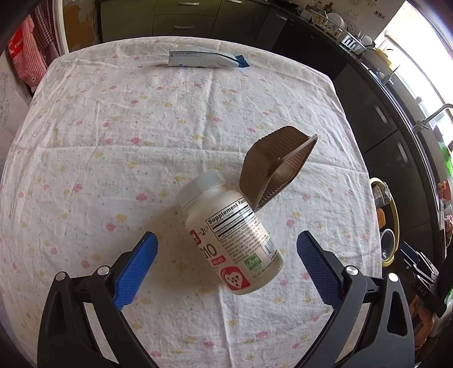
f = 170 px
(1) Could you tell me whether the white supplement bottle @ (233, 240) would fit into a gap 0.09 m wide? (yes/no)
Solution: yes
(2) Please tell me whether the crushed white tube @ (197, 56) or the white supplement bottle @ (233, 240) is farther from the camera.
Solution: the crushed white tube
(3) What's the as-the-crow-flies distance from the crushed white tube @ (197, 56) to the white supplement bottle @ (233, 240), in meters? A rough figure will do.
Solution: around 0.25 m
